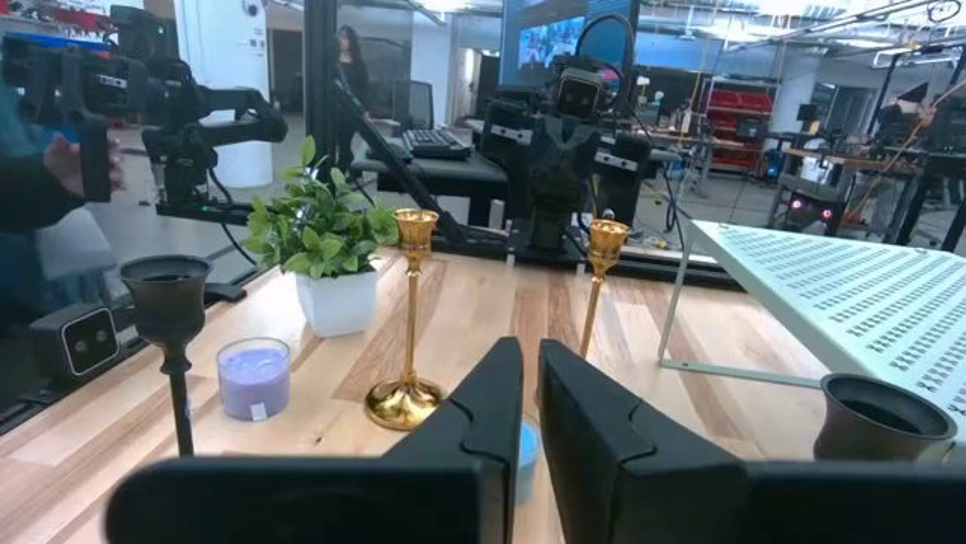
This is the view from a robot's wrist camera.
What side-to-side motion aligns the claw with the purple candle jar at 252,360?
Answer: Centering the tool tip on the purple candle jar at 252,360 calls for a sideways translation of 7.4 in to the left.
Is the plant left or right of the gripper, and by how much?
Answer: The off-center distance of the plant from the gripper centerline is 5.8 in to the left.
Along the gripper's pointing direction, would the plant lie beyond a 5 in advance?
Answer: yes
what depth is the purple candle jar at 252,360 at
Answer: The purple candle jar at 252,360 has a depth from the camera of 14.9 in.
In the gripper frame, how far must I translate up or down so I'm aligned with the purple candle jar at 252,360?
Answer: On the wrist cam picture, the purple candle jar at 252,360 is away from where the fingers aim, vertically, by 5.4 in down.
